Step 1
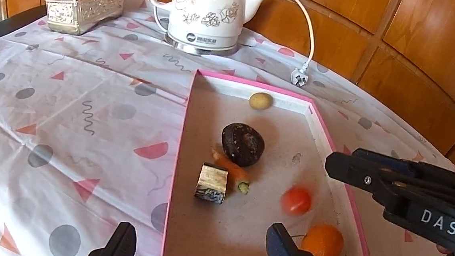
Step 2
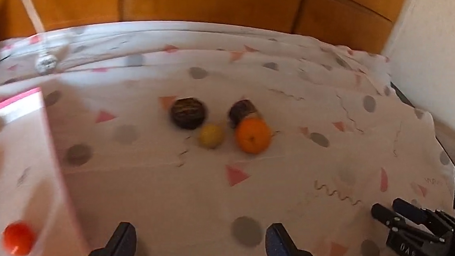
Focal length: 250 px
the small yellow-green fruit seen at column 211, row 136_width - 3 centimeters
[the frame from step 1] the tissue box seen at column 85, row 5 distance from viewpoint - 40 centimeters
